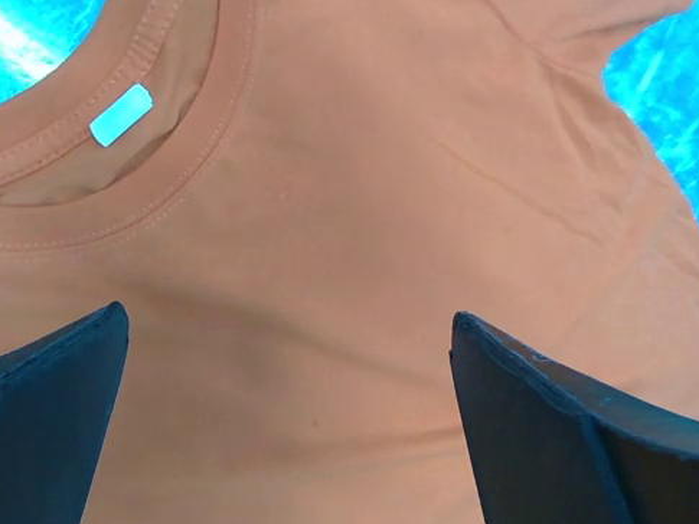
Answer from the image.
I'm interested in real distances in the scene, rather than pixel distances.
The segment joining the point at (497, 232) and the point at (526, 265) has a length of three centimetres.
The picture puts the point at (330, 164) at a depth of twenty-eight centimetres.
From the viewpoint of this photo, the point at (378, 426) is thirty-two centimetres away.
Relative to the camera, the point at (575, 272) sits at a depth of thirty-seven centimetres.
